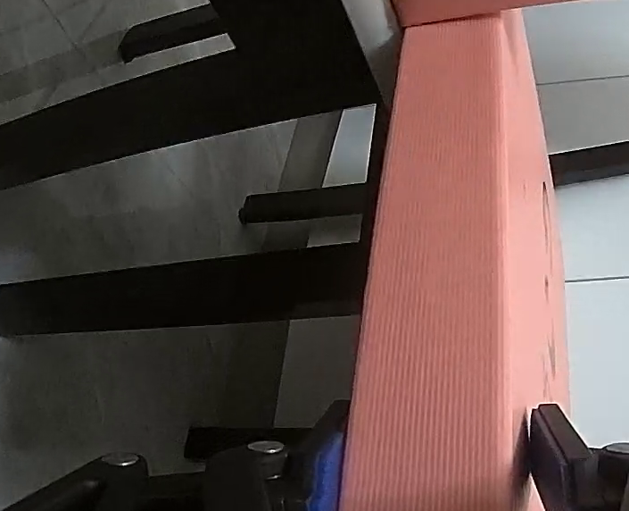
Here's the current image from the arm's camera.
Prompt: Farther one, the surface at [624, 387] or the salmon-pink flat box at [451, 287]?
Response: The surface at [624, 387]

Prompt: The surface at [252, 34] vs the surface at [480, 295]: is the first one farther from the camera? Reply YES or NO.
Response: YES

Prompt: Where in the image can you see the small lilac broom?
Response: Not in this picture

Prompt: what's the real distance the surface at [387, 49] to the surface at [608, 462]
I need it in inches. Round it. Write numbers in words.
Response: Six inches

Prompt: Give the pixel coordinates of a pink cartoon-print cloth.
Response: Not in this picture

